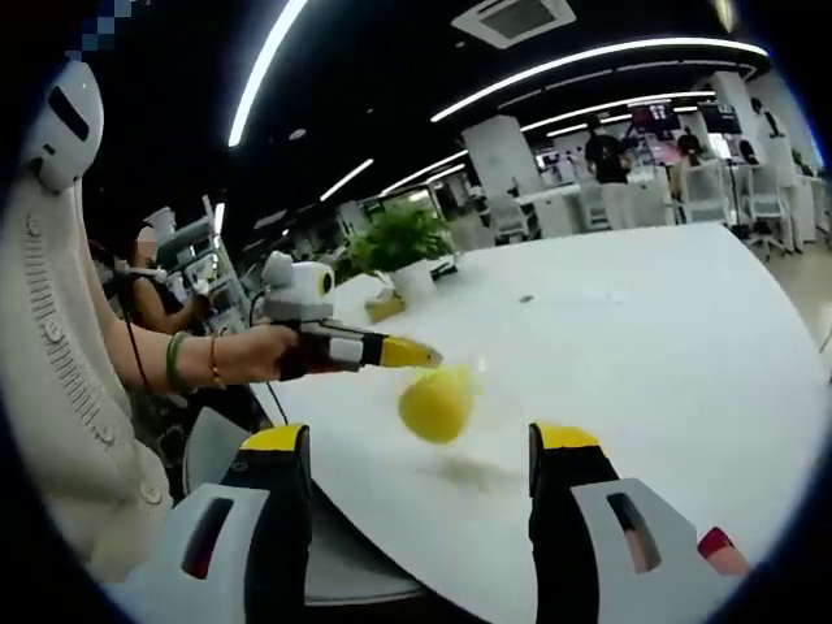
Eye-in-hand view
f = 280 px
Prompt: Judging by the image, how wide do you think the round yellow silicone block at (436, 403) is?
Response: 2.9 inches

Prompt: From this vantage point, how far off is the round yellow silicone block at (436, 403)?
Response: 10.7 inches

